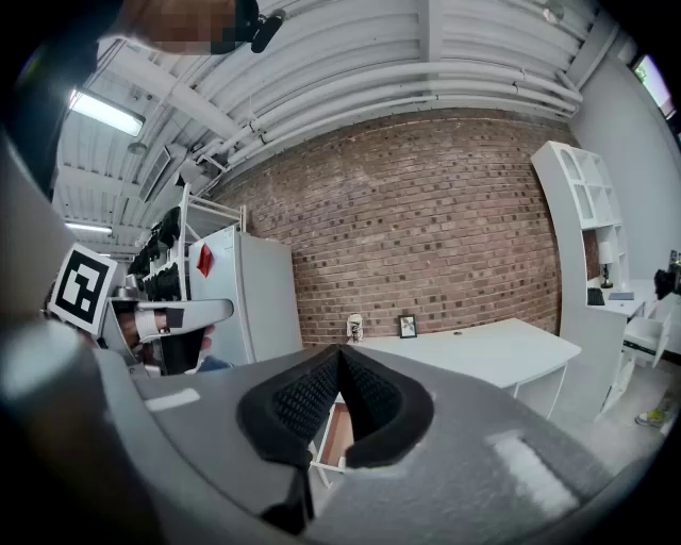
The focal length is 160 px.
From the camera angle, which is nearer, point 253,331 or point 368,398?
point 368,398

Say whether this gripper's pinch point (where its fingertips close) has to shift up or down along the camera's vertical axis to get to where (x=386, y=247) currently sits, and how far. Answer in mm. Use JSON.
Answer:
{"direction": "up", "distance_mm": 204}

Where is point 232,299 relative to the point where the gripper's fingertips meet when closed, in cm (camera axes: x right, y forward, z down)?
(-50.7, 58.0, 9.1)

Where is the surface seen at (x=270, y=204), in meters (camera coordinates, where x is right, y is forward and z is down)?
(-0.627, 1.353, -0.596)

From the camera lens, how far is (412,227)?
1.003m

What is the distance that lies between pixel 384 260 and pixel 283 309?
754mm

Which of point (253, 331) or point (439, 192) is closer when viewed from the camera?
point (253, 331)

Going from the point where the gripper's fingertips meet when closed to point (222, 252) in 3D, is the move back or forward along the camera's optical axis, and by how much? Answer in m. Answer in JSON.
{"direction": "forward", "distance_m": 0.600}

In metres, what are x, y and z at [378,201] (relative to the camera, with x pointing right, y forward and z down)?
(0.276, 1.069, -0.481)

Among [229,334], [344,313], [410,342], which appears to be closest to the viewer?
[229,334]

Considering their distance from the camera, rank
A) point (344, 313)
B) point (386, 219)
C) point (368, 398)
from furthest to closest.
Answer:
1. point (344, 313)
2. point (386, 219)
3. point (368, 398)

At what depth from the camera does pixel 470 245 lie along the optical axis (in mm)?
885

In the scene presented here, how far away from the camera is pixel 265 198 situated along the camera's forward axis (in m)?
1.377

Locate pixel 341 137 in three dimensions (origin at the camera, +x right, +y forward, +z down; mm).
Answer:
(16, 1150, -1128)

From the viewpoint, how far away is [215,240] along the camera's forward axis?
72.5 centimetres

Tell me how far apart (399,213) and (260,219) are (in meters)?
1.214

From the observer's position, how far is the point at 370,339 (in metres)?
1.056

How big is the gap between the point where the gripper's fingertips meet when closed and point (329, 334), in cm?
116.9

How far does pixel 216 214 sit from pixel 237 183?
0.662 metres

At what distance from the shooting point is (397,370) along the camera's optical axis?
0.070m

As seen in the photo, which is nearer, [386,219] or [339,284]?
[386,219]

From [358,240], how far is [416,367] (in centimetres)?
107.9

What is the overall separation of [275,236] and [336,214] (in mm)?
581

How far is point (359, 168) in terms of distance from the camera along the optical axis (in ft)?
3.628

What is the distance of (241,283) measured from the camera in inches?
28.35

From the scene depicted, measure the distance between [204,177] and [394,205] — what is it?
207.8 centimetres

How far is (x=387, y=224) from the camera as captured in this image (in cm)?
105.1
